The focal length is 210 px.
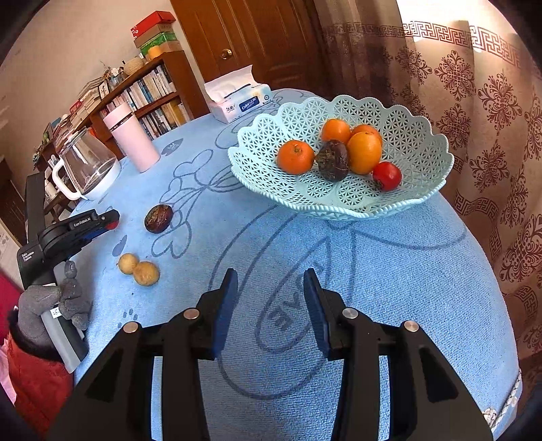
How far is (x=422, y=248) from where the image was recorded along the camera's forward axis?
0.127 metres

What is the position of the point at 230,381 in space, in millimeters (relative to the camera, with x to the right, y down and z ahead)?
(-25, 104, 105)

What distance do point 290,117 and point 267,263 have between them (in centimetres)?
18.8

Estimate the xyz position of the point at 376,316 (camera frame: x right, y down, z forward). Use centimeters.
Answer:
(6.8, 5.9, 10.8)

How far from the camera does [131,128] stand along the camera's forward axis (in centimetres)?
32.6

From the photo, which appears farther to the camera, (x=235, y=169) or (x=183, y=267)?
(x=183, y=267)

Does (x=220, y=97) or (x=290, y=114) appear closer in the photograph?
(x=290, y=114)

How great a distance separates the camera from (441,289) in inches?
3.93

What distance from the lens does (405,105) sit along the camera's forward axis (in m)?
0.620

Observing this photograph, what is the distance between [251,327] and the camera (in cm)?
13.1

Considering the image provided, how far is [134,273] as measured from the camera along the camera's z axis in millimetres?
171

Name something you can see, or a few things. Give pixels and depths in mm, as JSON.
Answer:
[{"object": "pale blue lattice basket", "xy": [417, 146], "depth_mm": 169}]

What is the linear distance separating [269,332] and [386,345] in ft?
0.271

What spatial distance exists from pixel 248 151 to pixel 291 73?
115.4 cm

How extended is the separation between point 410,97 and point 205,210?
88.8 cm

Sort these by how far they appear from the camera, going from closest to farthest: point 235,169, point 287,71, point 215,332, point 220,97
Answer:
point 215,332 → point 235,169 → point 220,97 → point 287,71

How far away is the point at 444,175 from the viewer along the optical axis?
0.110 meters

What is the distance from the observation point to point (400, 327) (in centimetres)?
6.3
